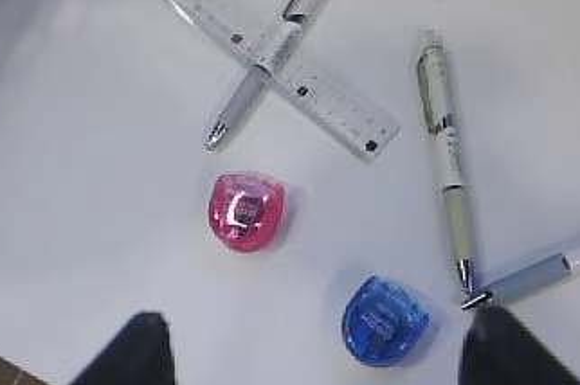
[request] Which direction, right or left, would the pink sharpener at 247,205 need to go to end up on the other side of the blue pencil sharpener at 382,326 as seen by the camera?
[reply] right
[request] If the frame stays fixed, which way must the picture move to put the blue pencil sharpener at 382,326 in the centre, right or left?
[reply] left
